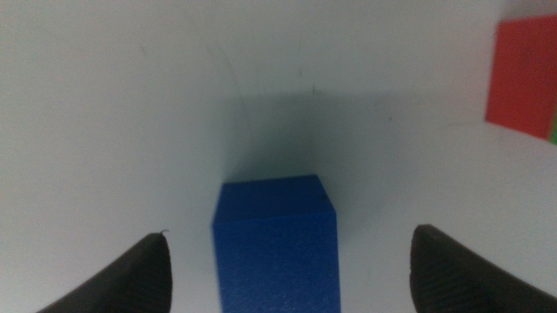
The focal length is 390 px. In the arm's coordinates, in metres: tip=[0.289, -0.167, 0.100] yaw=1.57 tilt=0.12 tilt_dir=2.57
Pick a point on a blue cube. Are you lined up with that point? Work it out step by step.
Blue cube: pixel (275, 216)
Going straight down, the gripper lands at: (287, 213)
Error right in the image ≈ -0.004 m
Error up in the image ≈ -0.001 m
Image right, in the arm's axes = (cos(yaw), sin(yaw)) = (cos(1.57), sin(1.57)) = (0.001, 1.000)
Image up, in the arm's axes = (-sin(yaw), cos(yaw)) = (-1.000, 0.001)
Move = error right * image right + error up * image up = -0.004 * (0.001, 1.000) + (-0.001) * (-1.000, 0.001) = (0.001, -0.004) m
Target = tip + move = (0.289, -0.167) + (0.001, -0.004) = (0.290, -0.171) m
Length of the move = sqrt(0.001^2 + (-0.004)^2) = 0.004 m
Lined up (within 0.02 m)? 0.004 < 0.02, so yes
